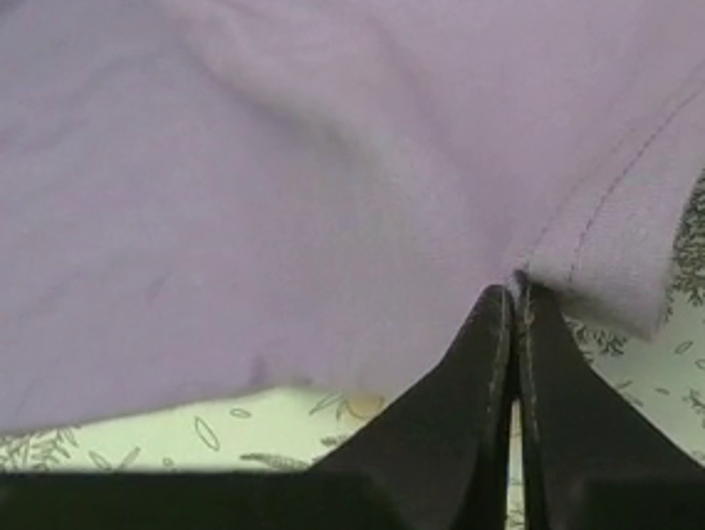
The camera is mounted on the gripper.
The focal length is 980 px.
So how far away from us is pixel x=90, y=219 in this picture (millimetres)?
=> 356 mm
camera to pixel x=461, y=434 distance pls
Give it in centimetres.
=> 8.9 cm
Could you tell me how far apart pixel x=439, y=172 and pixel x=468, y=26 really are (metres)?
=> 0.048 m
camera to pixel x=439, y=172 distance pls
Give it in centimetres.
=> 29.9 cm
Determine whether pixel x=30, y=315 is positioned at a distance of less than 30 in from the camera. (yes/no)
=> yes
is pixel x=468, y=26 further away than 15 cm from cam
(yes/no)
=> yes
